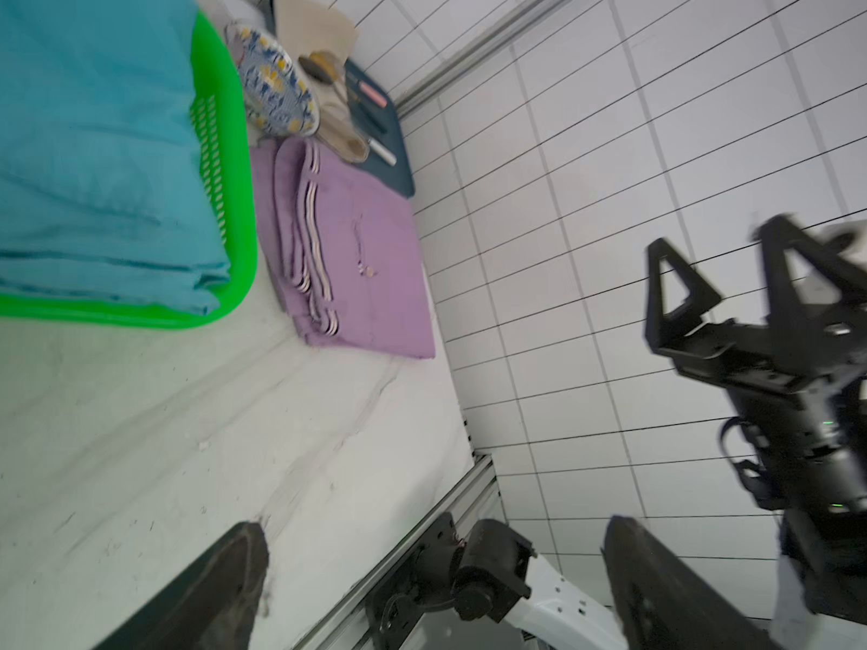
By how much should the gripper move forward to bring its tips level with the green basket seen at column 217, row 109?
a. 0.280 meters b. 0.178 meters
a. 0.280 meters
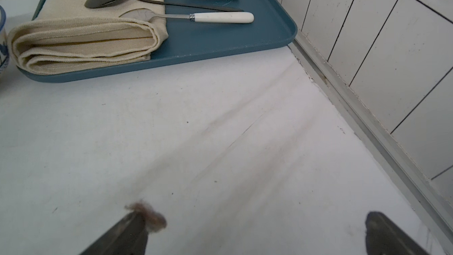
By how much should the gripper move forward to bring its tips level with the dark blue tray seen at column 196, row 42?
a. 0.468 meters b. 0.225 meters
b. 0.225 meters
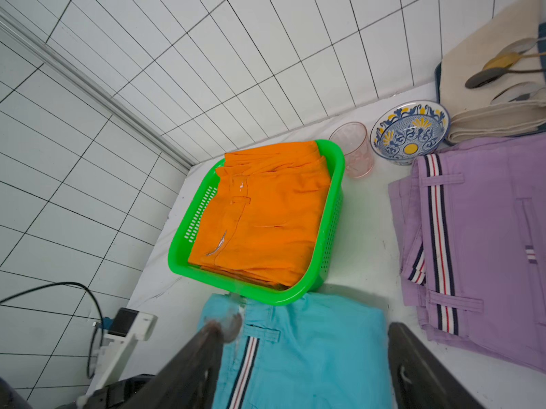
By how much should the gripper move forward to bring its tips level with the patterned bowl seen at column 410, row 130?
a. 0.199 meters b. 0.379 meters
b. 0.379 meters
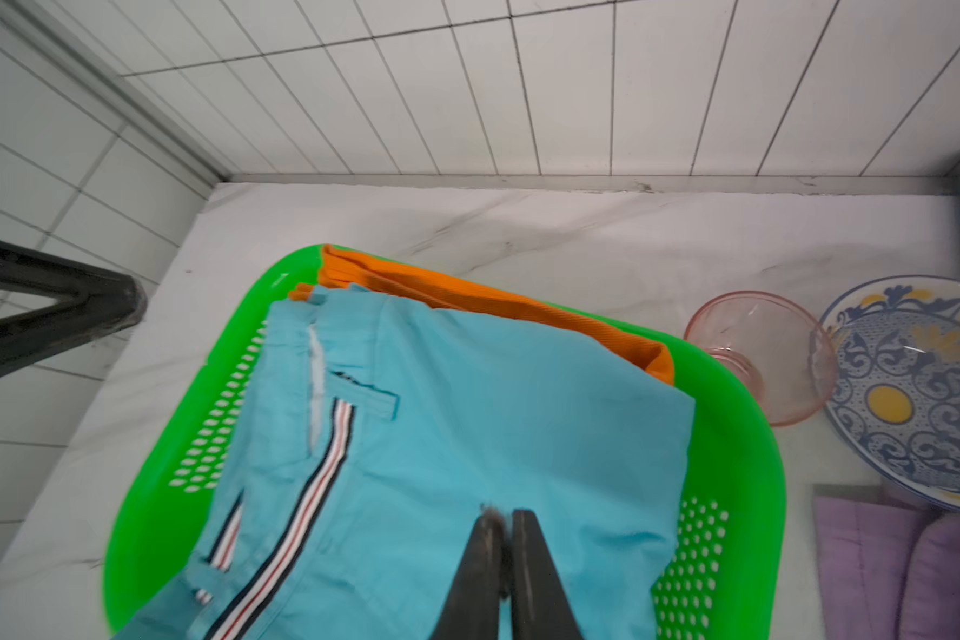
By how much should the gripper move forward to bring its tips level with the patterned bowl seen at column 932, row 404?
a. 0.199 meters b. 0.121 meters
b. 0.121 meters
